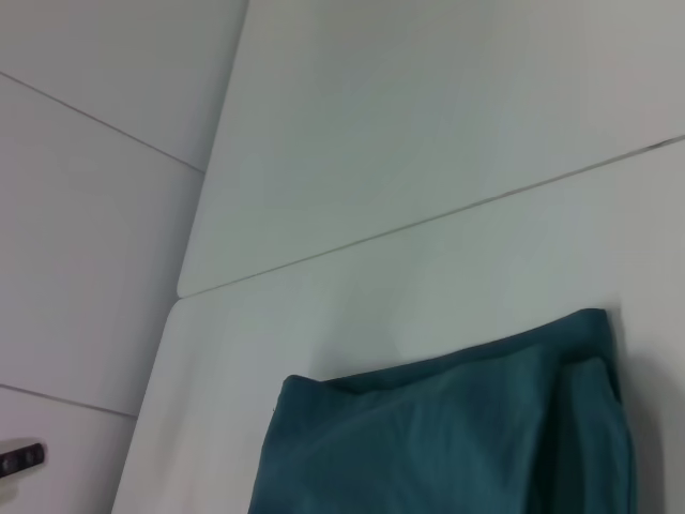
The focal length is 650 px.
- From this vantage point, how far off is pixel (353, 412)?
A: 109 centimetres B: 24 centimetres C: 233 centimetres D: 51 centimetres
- D: 51 centimetres
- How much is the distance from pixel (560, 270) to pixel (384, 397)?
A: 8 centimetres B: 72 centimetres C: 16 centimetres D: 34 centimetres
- C: 16 centimetres
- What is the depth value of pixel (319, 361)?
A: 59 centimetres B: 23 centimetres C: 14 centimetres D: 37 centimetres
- A: 59 centimetres
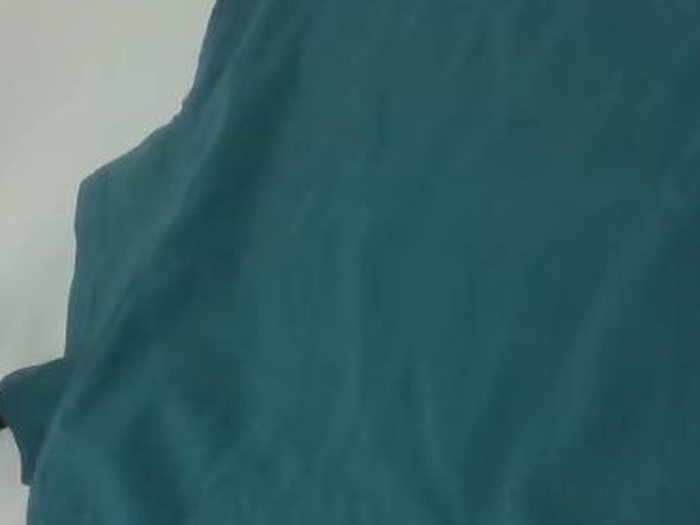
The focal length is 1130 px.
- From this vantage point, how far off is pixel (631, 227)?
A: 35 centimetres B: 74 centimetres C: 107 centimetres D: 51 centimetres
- A: 35 centimetres
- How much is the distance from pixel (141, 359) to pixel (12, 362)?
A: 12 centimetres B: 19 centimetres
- A: 12 centimetres
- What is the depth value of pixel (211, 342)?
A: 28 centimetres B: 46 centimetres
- B: 46 centimetres
